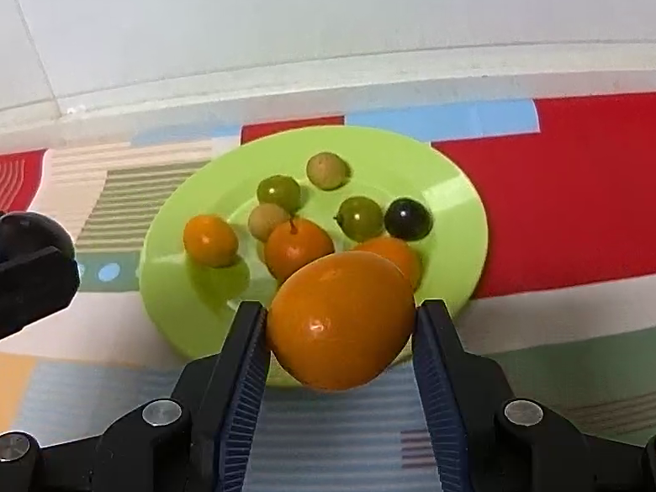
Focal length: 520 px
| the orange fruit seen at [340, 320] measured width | 33 mm |
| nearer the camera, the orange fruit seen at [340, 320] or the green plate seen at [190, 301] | The orange fruit |
